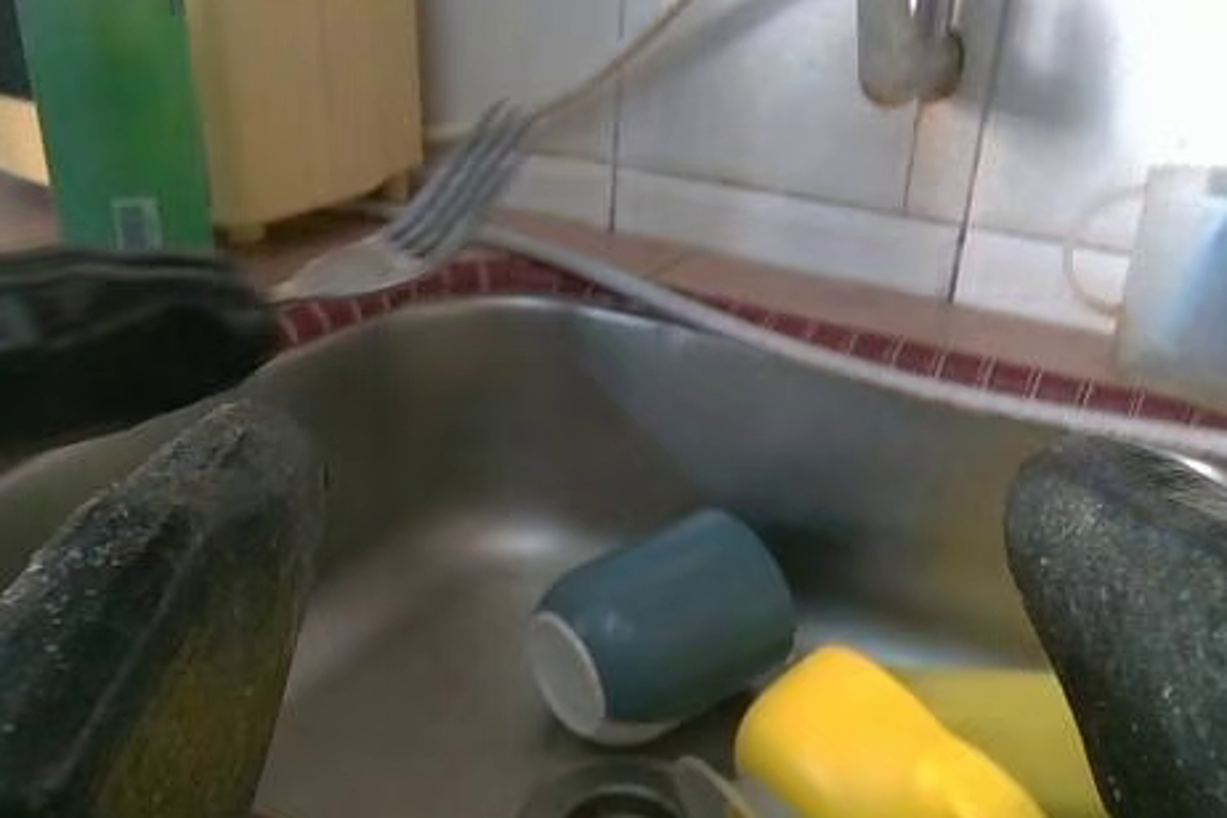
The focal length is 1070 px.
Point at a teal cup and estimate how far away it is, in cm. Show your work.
Location: (675, 620)
Endpoints: (540, 690), (778, 571)
Size in pixels = sqrt((778 - 540)^2 + (690 - 571)^2) = 266 px
True size: about 11.2 cm
Depth = focal length * true size / size in pixels = 1070 * 11.2 / 266 = 45.1 cm
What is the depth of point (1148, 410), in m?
0.401
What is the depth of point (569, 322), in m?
0.515
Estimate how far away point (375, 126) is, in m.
0.565
